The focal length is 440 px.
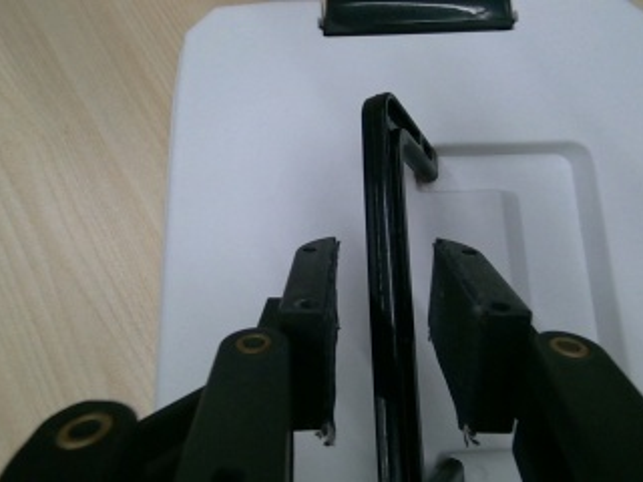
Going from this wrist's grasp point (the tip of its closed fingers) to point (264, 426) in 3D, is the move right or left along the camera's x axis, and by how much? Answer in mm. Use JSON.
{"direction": "left", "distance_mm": 21}

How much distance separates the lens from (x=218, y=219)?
14.2 centimetres

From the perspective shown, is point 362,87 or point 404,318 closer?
point 404,318

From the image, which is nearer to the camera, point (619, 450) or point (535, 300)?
point (619, 450)

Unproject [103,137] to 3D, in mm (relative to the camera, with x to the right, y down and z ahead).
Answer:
(-89, -42, 182)

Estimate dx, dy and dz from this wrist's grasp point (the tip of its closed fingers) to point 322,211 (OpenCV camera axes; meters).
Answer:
(-0.013, -0.016, 0.029)

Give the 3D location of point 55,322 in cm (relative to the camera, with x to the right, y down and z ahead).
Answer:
(-9.8, 3.0, 16.5)

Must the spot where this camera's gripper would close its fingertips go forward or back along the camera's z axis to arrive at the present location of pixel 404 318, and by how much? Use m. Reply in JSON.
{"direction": "back", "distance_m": 0.029}

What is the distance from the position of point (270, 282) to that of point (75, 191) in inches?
3.81

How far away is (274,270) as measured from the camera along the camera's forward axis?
5.40 inches

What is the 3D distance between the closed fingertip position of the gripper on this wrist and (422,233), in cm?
3.6

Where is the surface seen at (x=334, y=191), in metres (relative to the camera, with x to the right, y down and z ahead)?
(0.004, -0.016, 0.142)

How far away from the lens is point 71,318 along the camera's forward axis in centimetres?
16.5

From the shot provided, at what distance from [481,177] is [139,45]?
0.505ft

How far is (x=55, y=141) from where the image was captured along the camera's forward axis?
0.600 ft

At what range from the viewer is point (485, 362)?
0.233 ft

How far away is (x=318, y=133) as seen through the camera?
0.15m

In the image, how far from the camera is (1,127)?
186 mm

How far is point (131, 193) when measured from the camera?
0.575ft

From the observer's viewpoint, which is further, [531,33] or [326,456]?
[531,33]

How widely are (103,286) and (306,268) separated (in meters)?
0.11

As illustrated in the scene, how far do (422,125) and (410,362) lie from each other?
91mm

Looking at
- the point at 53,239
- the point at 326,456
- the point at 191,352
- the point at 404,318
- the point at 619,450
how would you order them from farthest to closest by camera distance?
1. the point at 53,239
2. the point at 191,352
3. the point at 326,456
4. the point at 404,318
5. the point at 619,450

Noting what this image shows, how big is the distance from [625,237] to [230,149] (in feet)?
0.43

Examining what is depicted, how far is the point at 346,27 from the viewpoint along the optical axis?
155mm

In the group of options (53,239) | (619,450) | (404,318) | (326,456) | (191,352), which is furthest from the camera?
(53,239)
